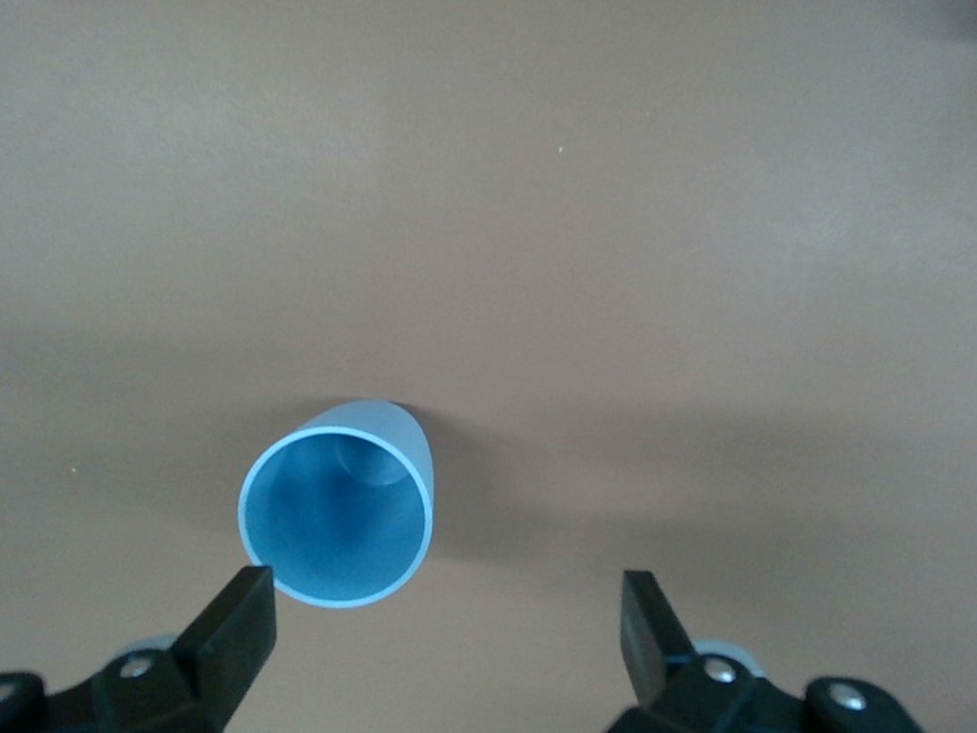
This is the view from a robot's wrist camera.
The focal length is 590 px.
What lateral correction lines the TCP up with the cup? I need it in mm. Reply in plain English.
Around 71 mm left.
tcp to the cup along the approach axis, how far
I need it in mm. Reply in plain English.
154 mm.
